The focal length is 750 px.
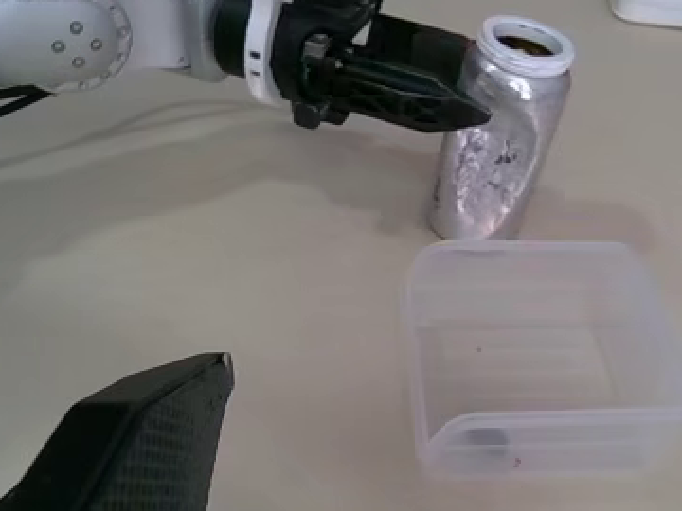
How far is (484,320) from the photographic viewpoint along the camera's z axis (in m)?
0.37

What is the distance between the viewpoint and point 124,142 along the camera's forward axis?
18.88 inches

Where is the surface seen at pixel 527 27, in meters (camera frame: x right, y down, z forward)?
(0.092, -0.112, 0.365)

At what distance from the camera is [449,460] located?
29.2 cm

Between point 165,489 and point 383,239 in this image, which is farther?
point 383,239

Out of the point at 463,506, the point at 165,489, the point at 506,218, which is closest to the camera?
the point at 165,489

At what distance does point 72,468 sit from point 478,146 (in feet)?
1.07

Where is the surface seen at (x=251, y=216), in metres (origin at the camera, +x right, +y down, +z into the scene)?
(-0.048, -0.021, 0.431)

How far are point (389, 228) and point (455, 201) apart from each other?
4.4 cm

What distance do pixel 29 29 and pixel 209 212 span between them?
0.420ft

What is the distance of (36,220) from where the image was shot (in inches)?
16.79

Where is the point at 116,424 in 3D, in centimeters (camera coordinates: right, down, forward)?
(-2.1, 1.6, 7.5)

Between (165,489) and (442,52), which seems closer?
(165,489)

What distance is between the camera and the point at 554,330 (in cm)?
36.3

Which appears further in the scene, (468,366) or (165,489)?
(468,366)

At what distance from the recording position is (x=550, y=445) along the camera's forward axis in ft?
0.93

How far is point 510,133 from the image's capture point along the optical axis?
0.36m

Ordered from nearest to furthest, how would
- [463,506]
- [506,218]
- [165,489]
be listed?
1. [165,489]
2. [463,506]
3. [506,218]

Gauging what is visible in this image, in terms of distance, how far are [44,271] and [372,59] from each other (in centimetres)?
19.6

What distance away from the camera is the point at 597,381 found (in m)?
0.34

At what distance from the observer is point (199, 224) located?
0.43m

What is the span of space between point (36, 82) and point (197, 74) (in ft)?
0.25

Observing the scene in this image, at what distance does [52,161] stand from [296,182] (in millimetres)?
142
